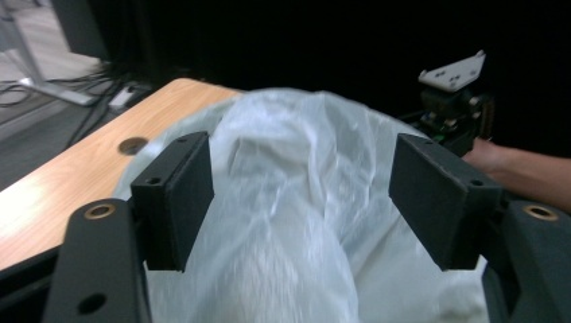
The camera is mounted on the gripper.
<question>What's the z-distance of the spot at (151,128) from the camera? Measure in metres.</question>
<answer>0.523 m.</answer>
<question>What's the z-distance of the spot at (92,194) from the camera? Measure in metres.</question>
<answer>0.400 m.</answer>
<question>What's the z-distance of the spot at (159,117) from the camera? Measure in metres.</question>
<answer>0.549 m.</answer>
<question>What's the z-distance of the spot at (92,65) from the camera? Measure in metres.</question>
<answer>1.956 m.</answer>
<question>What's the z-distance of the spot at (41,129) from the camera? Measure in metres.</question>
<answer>1.448 m.</answer>
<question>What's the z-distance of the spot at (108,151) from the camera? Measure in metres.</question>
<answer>0.467 m.</answer>
